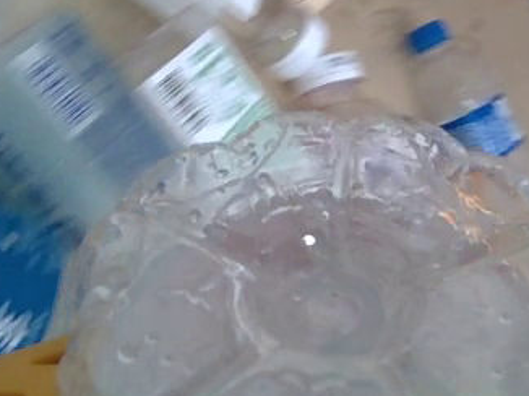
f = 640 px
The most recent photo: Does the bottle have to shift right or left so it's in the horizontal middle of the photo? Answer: left
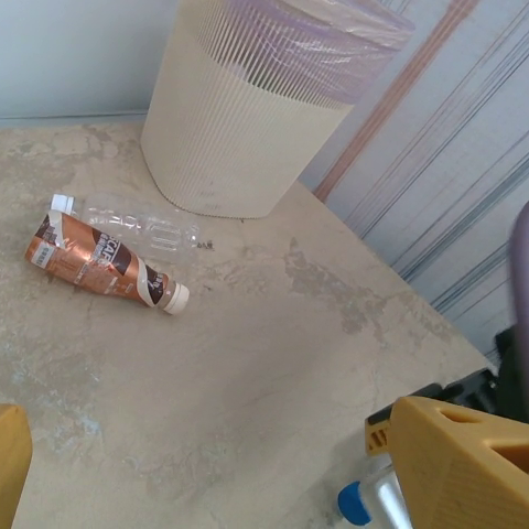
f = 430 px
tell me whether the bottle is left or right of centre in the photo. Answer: left
